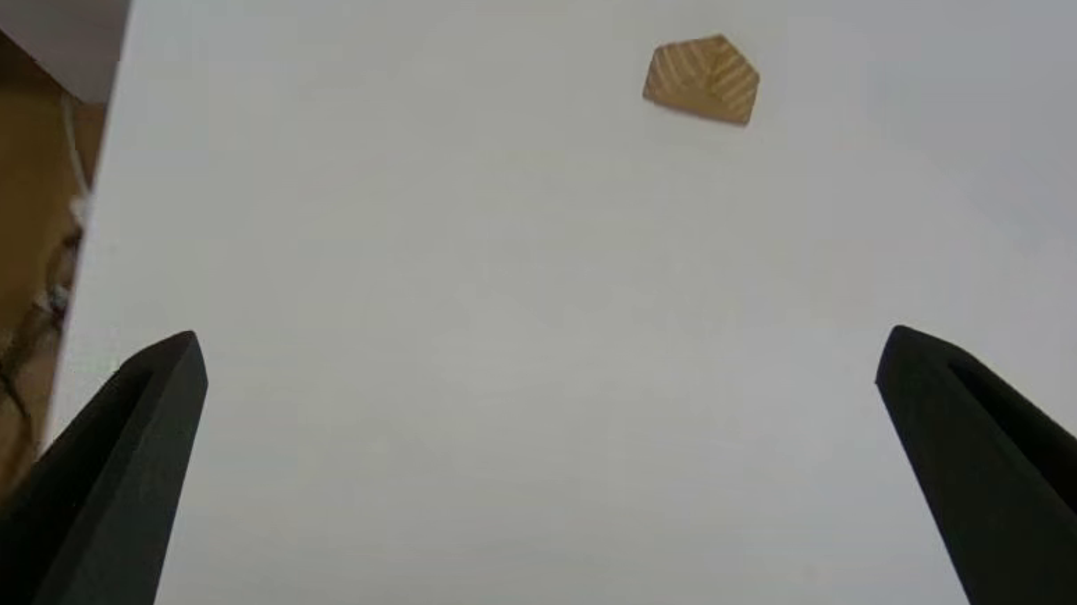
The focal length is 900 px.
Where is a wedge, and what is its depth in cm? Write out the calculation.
Pixel: (701, 81)
Endpoints: (651, 60), (757, 89)
Size in the image = sqrt((757 - 651)**2 + (89 - 60)**2) = 110 px
Physical size ~ 4.8 cm
Distance = focal length * physical size / size in the image = 900 * 4.8 / 110 = 39.3 cm
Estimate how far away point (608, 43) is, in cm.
39.6
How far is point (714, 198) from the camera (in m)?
0.390
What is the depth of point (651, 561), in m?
0.377
